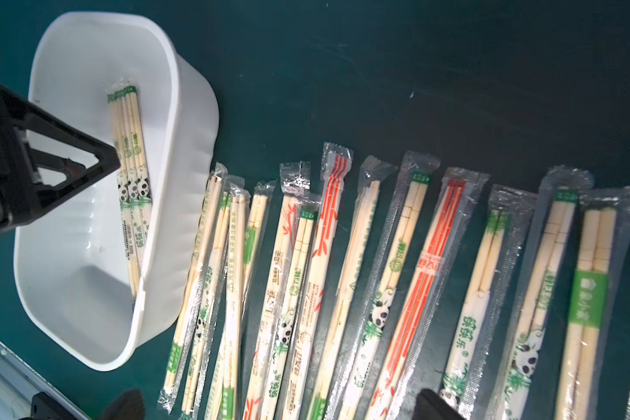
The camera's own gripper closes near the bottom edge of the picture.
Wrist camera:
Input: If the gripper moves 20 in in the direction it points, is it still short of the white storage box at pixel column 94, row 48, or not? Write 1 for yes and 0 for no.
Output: 0
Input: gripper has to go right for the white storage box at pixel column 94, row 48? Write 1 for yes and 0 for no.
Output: 0
